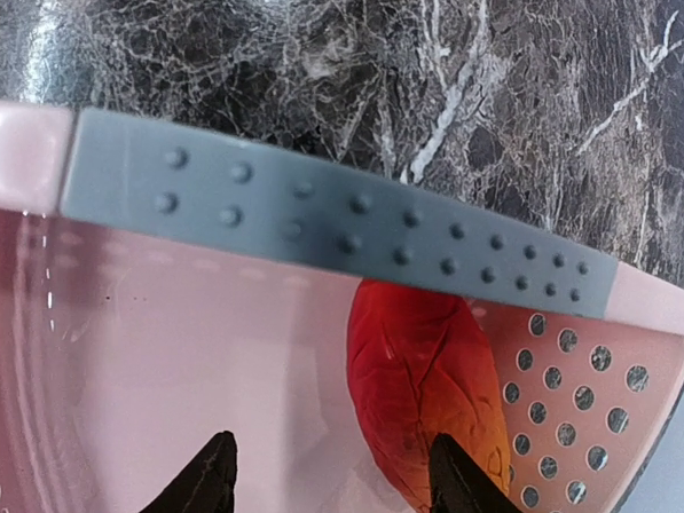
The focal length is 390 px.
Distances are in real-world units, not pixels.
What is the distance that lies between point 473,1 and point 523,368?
0.142 metres

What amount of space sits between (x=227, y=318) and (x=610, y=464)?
5.28 inches

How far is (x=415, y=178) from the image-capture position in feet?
0.434

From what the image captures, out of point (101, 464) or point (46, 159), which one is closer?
point (46, 159)

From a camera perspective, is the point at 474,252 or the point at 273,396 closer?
the point at 474,252

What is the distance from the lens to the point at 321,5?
109mm

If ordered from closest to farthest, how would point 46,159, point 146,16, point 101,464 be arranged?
point 46,159
point 146,16
point 101,464

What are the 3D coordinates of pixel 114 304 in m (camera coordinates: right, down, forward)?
(-0.072, 0.015, 0.109)

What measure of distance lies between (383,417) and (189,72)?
11.4 centimetres

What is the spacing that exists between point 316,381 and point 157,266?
0.068m

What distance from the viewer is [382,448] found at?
105 millimetres

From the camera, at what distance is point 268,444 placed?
0.137 metres

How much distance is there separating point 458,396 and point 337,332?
51mm

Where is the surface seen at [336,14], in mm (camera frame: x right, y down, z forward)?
(-1, -78, 111)

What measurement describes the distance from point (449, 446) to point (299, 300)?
6.7cm

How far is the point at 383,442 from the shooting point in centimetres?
10.3

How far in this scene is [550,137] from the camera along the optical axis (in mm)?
147

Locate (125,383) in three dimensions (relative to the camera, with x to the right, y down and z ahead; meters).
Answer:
(-0.074, 0.043, 0.115)

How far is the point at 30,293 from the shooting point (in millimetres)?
99

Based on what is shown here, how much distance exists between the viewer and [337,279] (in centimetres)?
13.0

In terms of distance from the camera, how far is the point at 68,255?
101 mm

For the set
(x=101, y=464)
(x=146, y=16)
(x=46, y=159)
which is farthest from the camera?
(x=101, y=464)

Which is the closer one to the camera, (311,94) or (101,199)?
(101,199)
